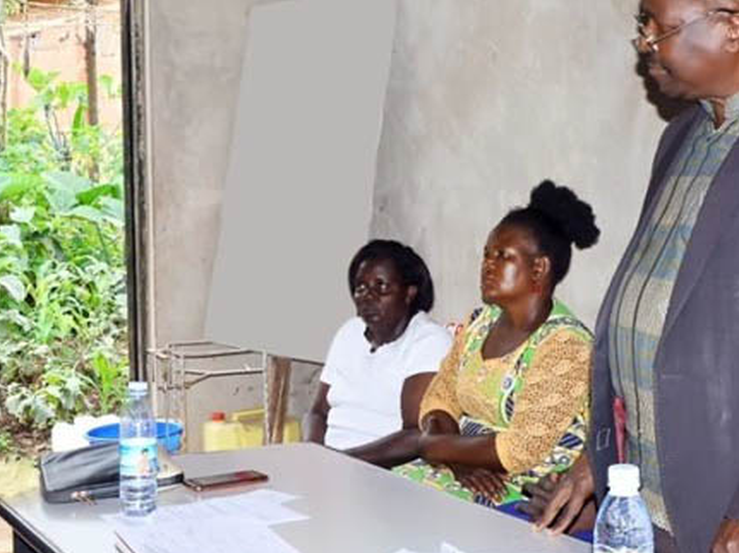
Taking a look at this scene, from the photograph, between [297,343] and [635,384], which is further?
[297,343]

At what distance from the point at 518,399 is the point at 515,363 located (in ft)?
0.38

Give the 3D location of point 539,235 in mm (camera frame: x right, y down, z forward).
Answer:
(420, -103, 3232)

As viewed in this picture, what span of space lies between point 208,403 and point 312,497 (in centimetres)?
292

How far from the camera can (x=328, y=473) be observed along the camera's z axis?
2604 mm

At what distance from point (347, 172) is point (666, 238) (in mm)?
2414

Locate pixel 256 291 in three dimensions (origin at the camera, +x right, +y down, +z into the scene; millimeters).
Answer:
(-439, 60, 4878)

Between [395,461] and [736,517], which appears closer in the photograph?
[736,517]

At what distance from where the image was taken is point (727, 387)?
6.59 ft

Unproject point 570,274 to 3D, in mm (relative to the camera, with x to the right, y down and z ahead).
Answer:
(584, -6, 3816)

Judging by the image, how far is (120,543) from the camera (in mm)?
1986

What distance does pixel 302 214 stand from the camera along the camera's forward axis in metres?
4.69

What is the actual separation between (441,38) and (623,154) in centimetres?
96

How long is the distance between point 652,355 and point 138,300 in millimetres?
3335

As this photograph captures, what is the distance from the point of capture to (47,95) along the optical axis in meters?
6.18

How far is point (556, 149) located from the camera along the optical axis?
3.85 meters

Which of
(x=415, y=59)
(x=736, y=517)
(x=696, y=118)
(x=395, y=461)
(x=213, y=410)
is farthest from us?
(x=213, y=410)

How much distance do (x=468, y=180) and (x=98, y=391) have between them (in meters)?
2.79

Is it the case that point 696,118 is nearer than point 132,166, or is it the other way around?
point 696,118

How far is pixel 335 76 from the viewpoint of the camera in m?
4.62

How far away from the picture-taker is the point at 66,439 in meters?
2.63

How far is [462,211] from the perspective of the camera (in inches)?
168

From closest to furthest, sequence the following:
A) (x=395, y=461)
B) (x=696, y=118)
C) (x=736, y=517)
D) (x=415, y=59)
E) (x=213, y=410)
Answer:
(x=736, y=517) < (x=696, y=118) < (x=395, y=461) < (x=415, y=59) < (x=213, y=410)
